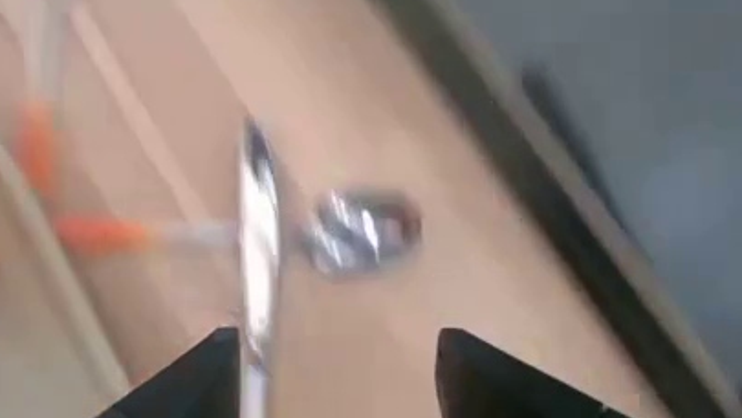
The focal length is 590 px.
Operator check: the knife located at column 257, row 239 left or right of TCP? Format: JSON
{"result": "left"}

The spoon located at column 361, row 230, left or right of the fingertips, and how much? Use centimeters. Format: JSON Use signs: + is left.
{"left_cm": -3.0}

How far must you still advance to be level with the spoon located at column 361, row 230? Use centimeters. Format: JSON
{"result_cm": 21.4}

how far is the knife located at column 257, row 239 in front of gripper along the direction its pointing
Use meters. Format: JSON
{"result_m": 0.209}

